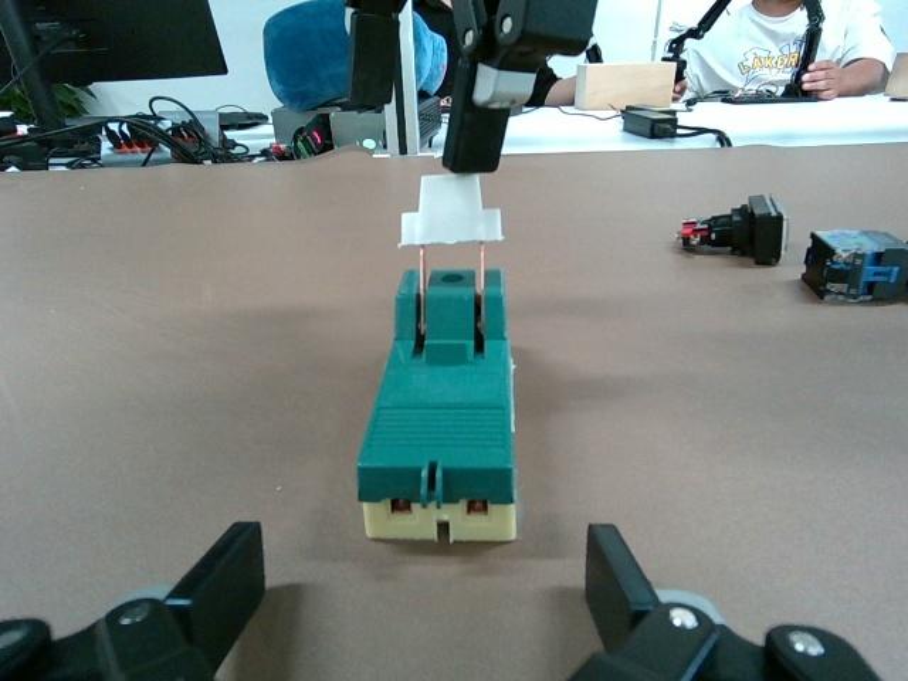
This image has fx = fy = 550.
The width across the load switch works out to 1.7 inches.
The distance between the lens and the load switch is 6.6 inches.
